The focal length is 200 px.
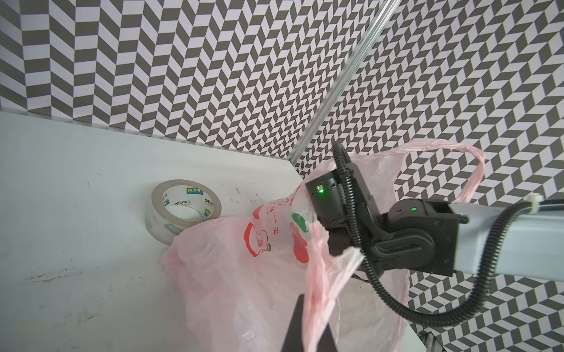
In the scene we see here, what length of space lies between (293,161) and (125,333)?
69.5 centimetres

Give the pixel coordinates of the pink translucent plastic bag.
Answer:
[244, 289]

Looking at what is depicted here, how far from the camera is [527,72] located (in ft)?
1.443

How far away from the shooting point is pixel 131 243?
0.920ft

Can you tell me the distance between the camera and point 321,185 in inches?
9.48

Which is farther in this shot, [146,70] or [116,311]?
[146,70]

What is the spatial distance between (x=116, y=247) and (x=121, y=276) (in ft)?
0.139

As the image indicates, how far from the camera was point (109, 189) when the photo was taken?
1.030 ft

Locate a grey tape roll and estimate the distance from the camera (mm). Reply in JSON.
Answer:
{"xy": [186, 210], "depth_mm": 360}

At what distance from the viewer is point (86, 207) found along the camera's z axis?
0.280 meters

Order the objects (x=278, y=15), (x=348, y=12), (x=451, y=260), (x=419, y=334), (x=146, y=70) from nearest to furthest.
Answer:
(x=451, y=260) < (x=146, y=70) < (x=278, y=15) < (x=348, y=12) < (x=419, y=334)

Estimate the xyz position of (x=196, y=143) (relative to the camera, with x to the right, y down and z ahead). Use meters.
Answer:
(-0.298, -0.127, 0.550)

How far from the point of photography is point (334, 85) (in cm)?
69.3

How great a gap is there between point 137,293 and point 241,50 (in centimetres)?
48.4

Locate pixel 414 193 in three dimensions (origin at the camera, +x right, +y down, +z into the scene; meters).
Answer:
(0.336, 0.000, 0.598)

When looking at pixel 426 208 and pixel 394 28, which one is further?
pixel 394 28

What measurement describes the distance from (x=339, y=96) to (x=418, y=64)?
0.247 meters

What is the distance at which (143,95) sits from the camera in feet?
1.348

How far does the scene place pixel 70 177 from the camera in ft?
0.963
